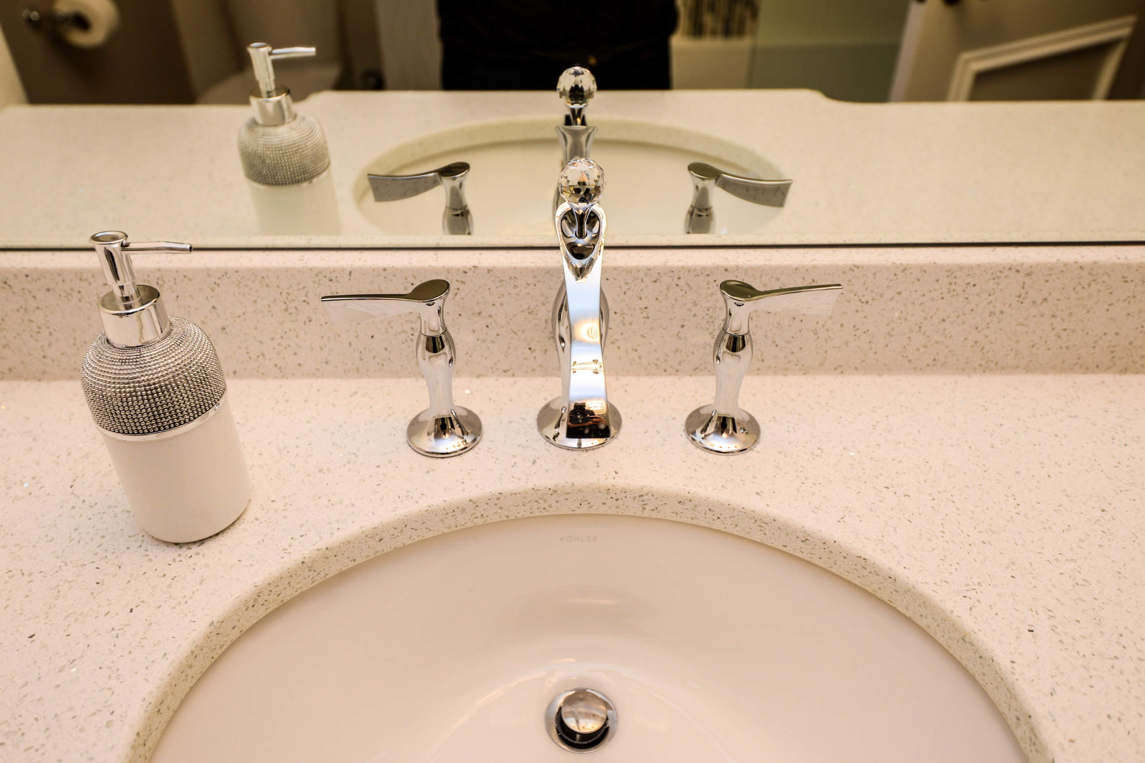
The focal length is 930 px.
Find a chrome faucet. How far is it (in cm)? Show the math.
Location: (581, 317)
Edge pixels: (581, 159), (581, 448)
Size in the image = 448 − 159 = 289 px
True size ≈ 17.6 cm
Distance from the camera = focal length × true size ÷ size in the image = 930 × 17.6 ÷ 289 = 56.6 cm
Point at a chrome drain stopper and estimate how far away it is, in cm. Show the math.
Location: (581, 719)
Edge pixels: (545, 719), (615, 719)
Size in the image = 615 − 545 = 70 px
True size ≈ 4.6 cm
Distance from the camera = focal length × true size ÷ size in the image = 930 × 4.6 ÷ 70 = 61.1 cm
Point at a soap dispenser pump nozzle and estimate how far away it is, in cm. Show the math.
Location: (129, 296)
Edge pixels: (121, 231), (137, 345)
Size in the image = √((137 − 121)² + (345 − 231)²) = 115 px
True size ≈ 6.0 cm
Distance from the camera = focal length × true size ÷ size in the image = 930 × 6.0 ÷ 115 = 48.5 cm
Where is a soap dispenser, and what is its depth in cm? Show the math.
Location: (163, 404)
Edge pixels: (110, 231), (201, 537)
Size in the image = √((201 − 110)² + (537 − 231)²) = 319 px
True size ≈ 17.2 cm
Distance from the camera = focal length × true size ÷ size in the image = 930 × 17.2 ÷ 319 = 50.1 cm
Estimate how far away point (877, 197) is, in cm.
69.7
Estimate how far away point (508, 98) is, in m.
0.67
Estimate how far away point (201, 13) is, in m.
0.63
